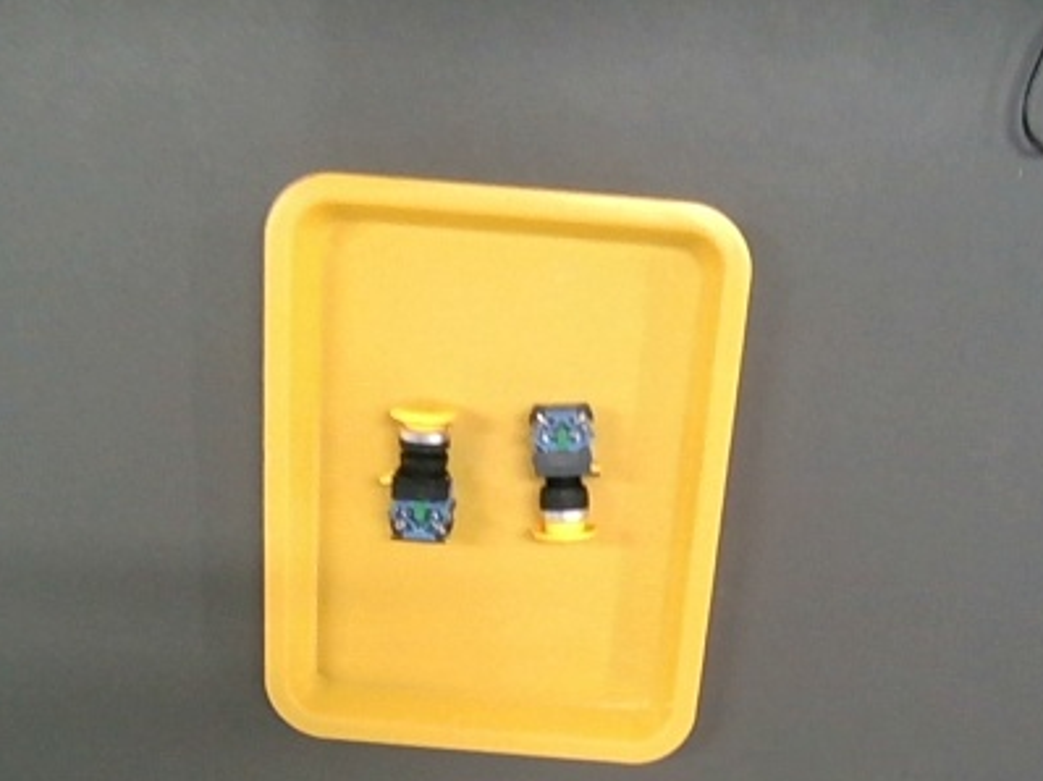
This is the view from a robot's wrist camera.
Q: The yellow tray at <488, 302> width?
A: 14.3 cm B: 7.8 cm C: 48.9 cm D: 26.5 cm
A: D
